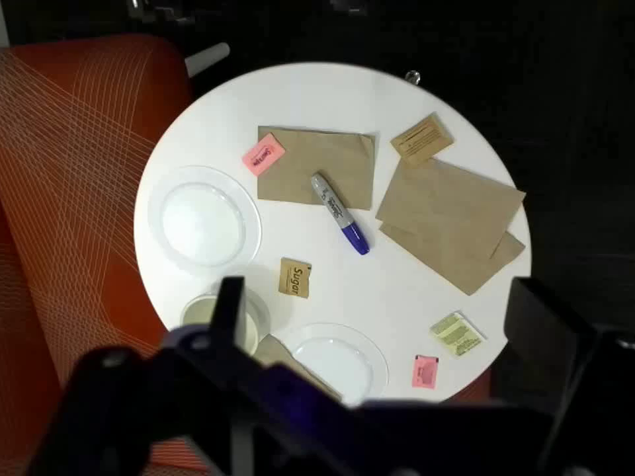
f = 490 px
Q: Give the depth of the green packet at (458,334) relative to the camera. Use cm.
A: roughly 74.2 cm
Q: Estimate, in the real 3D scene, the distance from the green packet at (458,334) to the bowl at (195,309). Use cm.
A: roughly 41.5 cm
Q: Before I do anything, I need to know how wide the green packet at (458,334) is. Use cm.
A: roughly 6.8 cm
